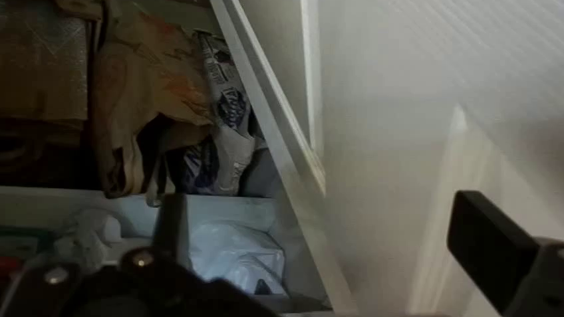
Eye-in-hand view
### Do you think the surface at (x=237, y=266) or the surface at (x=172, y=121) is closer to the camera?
The surface at (x=172, y=121)

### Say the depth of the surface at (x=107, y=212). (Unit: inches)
36.7 inches

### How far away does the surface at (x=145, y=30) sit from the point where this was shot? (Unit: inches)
38.4 inches

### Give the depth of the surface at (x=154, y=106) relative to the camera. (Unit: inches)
32.5 inches

